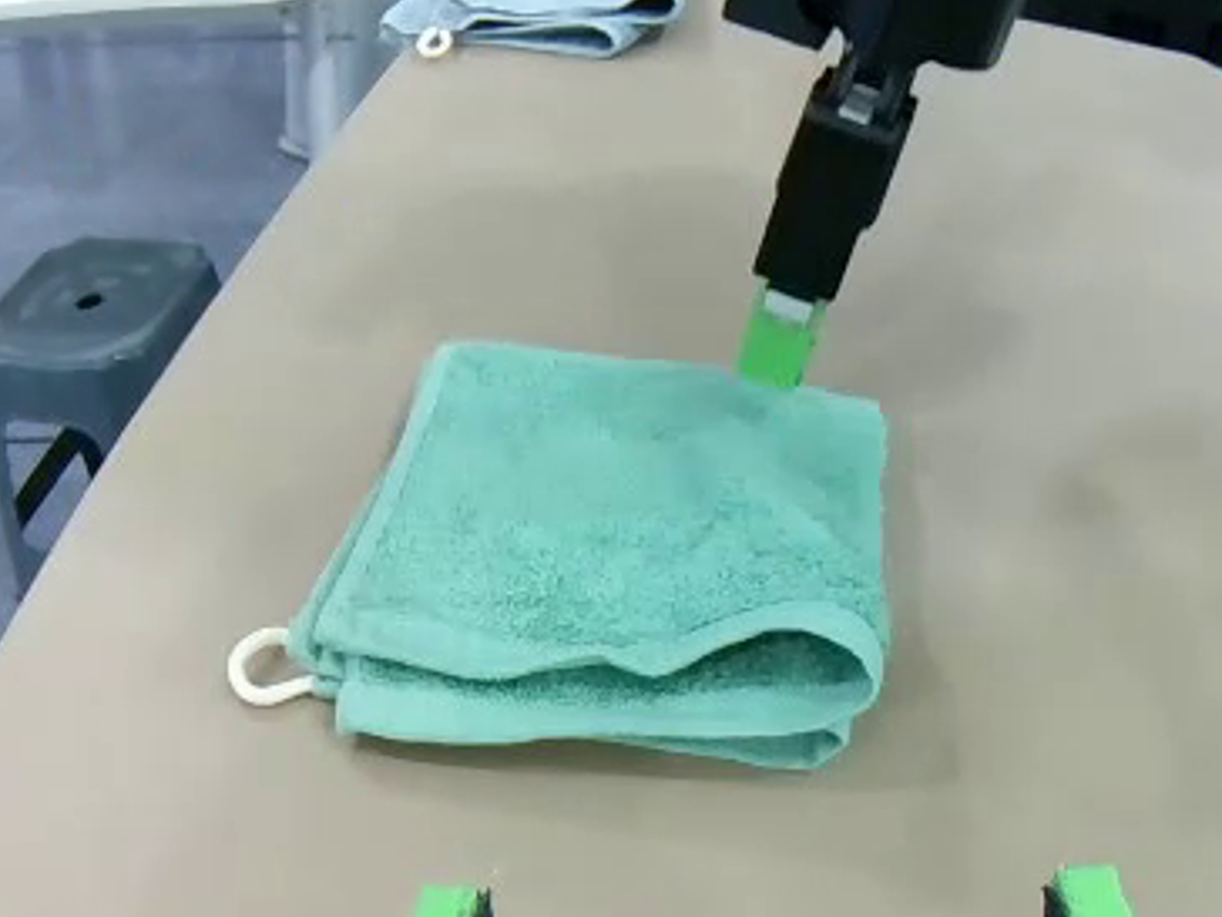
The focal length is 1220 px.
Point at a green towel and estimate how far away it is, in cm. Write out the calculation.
Pixel: (605, 549)
Opposite edges: (348, 534), (880, 573)
Apparent size = sqrt((880 - 348)^2 + (573 - 534)^2) = 533 px
True size ≈ 18.3 cm
Distance = focal length * true size / apparent size = 1220 * 18.3 / 533 = 41.9 cm
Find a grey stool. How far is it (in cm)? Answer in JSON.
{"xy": [82, 337], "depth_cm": 120.4}
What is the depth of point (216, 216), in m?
2.177
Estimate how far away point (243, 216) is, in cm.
217.9
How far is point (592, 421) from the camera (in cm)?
46.4
